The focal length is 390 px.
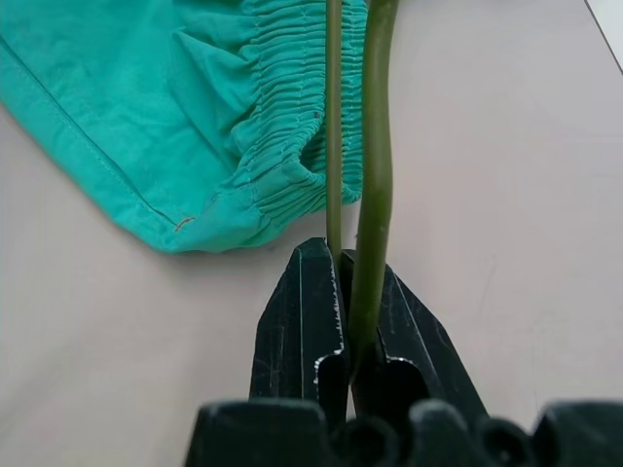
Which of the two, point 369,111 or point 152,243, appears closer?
point 369,111

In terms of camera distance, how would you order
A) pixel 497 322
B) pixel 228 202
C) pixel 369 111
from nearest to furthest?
1. pixel 369 111
2. pixel 228 202
3. pixel 497 322

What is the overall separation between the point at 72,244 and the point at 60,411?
54mm

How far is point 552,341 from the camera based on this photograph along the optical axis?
0.15 meters

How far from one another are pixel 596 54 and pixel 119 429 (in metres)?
0.29

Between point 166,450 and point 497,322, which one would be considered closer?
point 166,450

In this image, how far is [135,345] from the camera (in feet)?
0.42

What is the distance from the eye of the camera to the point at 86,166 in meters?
0.14

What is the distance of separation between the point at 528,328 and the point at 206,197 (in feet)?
0.45

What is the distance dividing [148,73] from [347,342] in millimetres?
151

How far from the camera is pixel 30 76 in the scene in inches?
5.88

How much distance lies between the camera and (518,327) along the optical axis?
0.15 m

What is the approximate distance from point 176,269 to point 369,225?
0.317 ft

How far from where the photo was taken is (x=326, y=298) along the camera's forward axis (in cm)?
6.9

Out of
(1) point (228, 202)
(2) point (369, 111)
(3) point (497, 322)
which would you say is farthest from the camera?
(3) point (497, 322)

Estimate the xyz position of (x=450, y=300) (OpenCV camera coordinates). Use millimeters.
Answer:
(56, 28, 152)

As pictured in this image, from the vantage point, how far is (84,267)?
132 millimetres

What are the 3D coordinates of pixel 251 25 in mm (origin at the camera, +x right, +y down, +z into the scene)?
(-21, -77, 144)

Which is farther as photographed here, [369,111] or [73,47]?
[73,47]

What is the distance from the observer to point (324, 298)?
0.07 metres

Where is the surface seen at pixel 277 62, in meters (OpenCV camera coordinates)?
(-0.010, -0.057, 0.131)

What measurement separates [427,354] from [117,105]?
0.502ft

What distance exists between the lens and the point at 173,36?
0.17m
